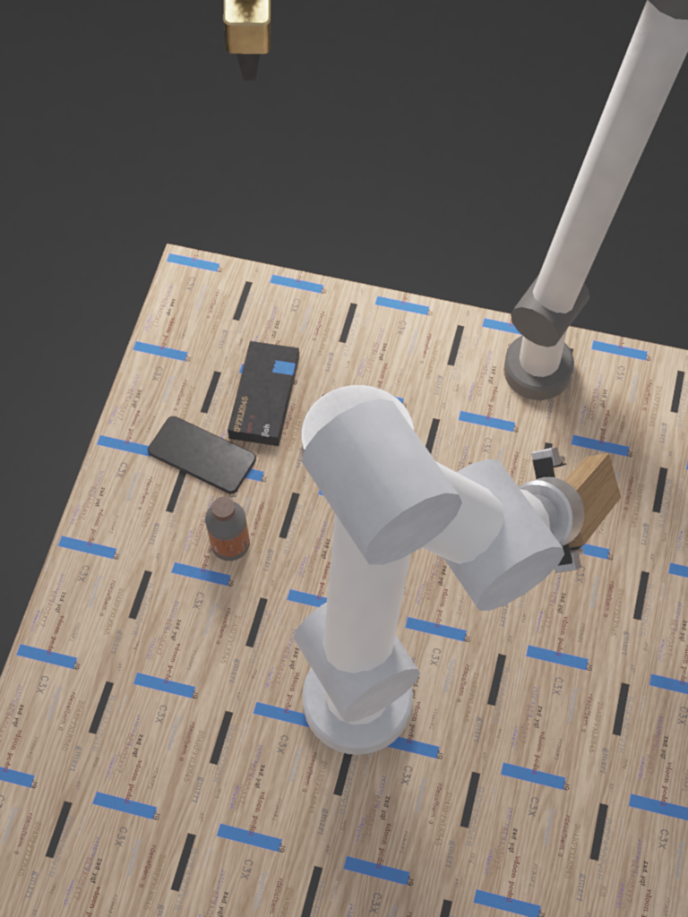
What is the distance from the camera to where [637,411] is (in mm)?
2129

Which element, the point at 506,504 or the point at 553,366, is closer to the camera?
the point at 506,504

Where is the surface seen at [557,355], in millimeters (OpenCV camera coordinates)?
(300, -144, 2083)

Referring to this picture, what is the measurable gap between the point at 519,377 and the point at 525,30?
1587 mm

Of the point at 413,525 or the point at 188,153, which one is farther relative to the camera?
the point at 188,153

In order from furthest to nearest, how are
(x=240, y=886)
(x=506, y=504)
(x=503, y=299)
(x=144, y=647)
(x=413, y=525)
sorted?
(x=503, y=299)
(x=144, y=647)
(x=240, y=886)
(x=506, y=504)
(x=413, y=525)

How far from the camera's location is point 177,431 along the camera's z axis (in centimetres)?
211.6

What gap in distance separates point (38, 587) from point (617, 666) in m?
0.784

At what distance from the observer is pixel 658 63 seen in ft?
4.937

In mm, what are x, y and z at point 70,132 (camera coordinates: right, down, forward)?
(-611, -729, 3312)

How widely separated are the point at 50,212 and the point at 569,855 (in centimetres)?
194.1

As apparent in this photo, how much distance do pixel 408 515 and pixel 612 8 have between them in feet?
8.031

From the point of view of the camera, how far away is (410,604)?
1995mm

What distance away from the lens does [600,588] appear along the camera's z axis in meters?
2.001

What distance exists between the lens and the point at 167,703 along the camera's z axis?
1.935m

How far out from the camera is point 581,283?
1.916 meters

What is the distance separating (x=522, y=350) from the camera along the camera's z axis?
6.886 feet
